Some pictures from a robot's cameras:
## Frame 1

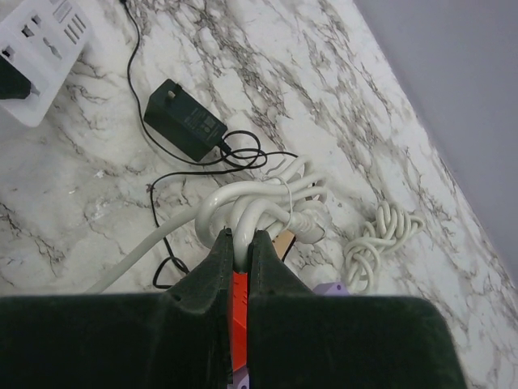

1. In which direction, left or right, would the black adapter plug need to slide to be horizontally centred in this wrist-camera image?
right
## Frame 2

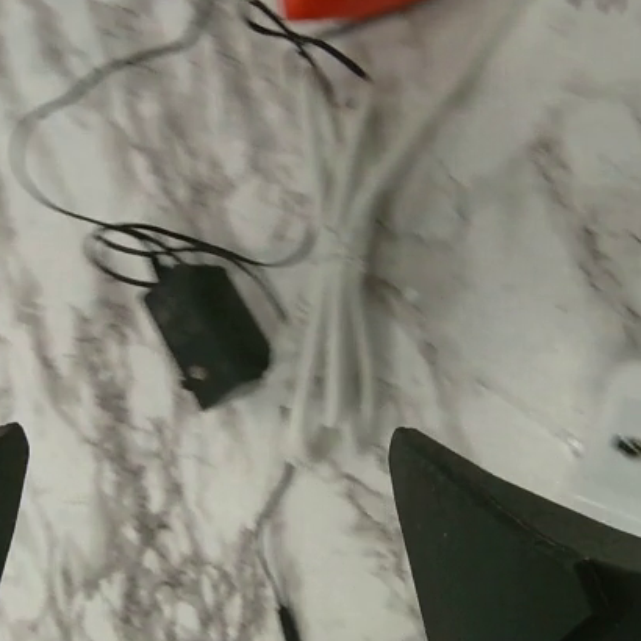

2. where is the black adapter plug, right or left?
left
